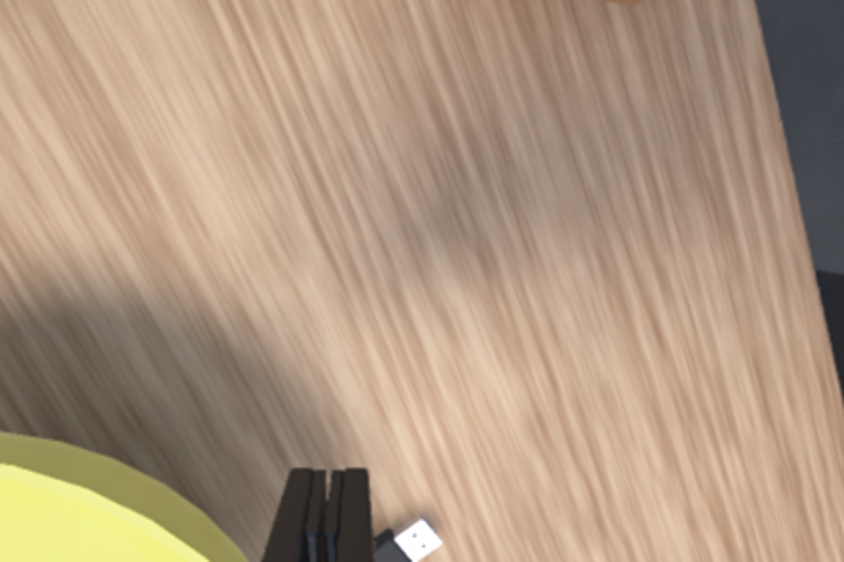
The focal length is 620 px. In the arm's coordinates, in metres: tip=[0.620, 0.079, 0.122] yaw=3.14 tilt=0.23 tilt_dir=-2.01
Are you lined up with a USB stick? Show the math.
USB stick: at (403, 550)
Going straight down, the gripper lands at: (326, 367)
Error right in the image ~ 0.024 m
Error up in the image ~ -0.065 m
Image right, in the arm's axes = (cos(yaw), sin(yaw)) = (cos(3.14), sin(3.14)) = (-1.000, 0.002)
Image up, in the arm's axes = (-sin(yaw), cos(yaw)) = (-0.002, -1.000)
Move = error right * image right + error up * image up = 0.024 * (-1.000, 0.002) + (-0.065) * (-0.002, -1.000) = (-0.024, 0.065) m
New position = tip + move = (0.620, 0.079) + (-0.024, 0.065) = (0.596, 0.144) m
Distance to move = sqrt((-0.024)**2 + 0.065**2) = 0.069 m
Lined up (within 0.02 m)? 0.069 >= 0.02, so no
